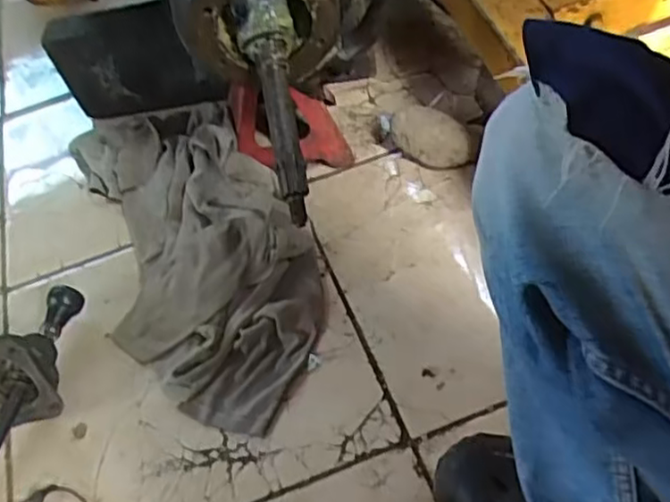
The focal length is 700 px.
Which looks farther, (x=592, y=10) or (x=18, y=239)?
(x=18, y=239)

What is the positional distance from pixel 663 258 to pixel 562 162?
65 millimetres

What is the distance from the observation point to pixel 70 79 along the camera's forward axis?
97.3 cm

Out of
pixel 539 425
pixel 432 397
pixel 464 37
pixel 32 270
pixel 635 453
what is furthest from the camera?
pixel 464 37

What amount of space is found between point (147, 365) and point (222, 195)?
0.229 m

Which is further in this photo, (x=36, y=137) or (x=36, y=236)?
(x=36, y=137)

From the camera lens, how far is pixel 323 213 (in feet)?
2.901

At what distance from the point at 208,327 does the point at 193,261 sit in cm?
8.3

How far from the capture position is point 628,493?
42.0cm

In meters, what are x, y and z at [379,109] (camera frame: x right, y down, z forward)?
(0.064, -0.204, 1.006)

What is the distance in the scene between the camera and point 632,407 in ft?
1.128

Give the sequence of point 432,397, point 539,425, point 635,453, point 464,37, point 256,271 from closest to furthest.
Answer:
point 635,453 < point 539,425 < point 432,397 < point 256,271 < point 464,37

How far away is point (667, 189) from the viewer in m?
0.325

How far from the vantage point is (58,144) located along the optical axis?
3.378 feet

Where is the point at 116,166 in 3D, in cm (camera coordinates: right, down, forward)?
(-29.1, -11.3, 93.2)

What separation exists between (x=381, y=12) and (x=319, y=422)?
625 millimetres

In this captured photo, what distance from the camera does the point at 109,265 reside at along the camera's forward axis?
838 millimetres

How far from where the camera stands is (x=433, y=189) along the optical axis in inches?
35.41

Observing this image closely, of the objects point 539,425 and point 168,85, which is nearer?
point 539,425

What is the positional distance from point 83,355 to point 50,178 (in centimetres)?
33.1

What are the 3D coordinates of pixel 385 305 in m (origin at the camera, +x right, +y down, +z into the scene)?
(0.058, 0.062, 0.799)

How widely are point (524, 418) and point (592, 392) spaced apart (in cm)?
14.7

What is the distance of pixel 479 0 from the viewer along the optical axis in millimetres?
865
